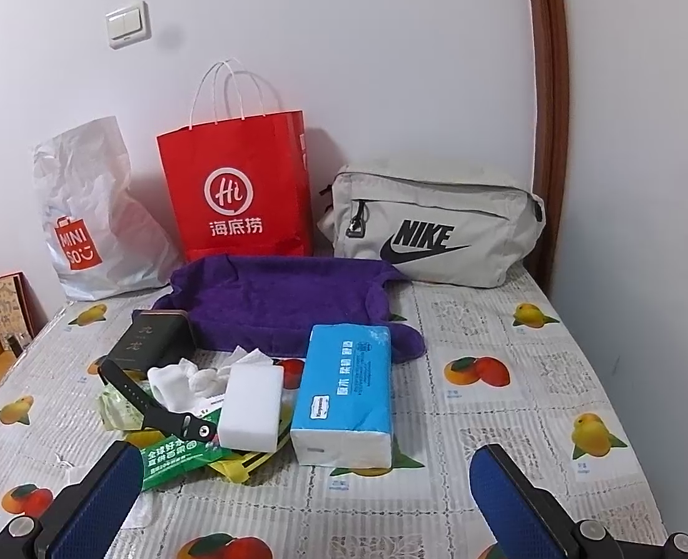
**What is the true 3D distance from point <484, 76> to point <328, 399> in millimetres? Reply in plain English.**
Best guess: 672 millimeters.

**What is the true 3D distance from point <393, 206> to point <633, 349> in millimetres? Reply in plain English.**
Best guess: 467 millimeters.

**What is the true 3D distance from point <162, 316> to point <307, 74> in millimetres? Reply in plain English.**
Best guess: 500 millimeters.

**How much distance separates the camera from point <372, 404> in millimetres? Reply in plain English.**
The depth is 328 millimeters.

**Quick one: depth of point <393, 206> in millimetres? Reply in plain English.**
612 millimeters from the camera.

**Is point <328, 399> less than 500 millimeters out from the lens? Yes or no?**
yes

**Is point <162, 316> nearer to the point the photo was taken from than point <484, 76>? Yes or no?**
yes

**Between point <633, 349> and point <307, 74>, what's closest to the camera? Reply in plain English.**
Point <633, 349>, by the look of it.

